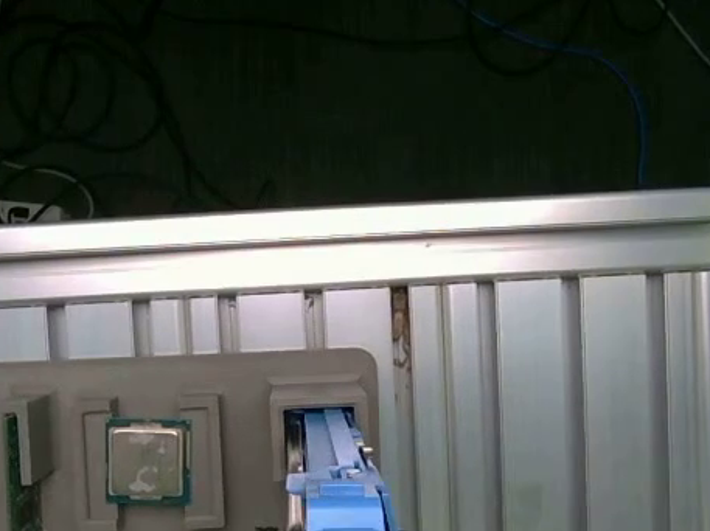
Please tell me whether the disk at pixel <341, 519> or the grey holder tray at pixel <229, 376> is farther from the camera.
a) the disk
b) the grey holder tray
b
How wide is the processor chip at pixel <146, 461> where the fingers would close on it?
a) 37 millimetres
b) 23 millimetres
a
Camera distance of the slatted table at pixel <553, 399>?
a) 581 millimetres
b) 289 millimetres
b
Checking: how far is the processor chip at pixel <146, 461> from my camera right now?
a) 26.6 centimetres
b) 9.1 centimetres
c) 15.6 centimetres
a
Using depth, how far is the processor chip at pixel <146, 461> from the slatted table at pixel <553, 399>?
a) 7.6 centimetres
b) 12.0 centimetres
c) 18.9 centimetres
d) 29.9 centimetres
c
